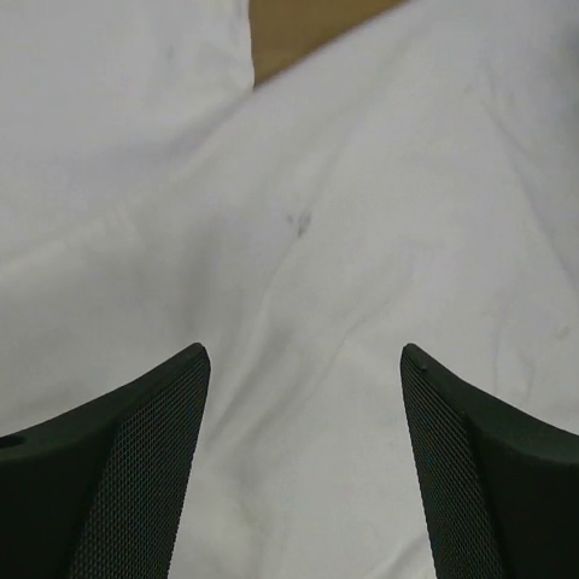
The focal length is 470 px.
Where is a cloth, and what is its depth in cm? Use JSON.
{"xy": [448, 186], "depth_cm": 33.0}
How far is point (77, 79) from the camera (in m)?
0.223
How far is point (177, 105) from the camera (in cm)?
24.5
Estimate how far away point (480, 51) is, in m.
0.364
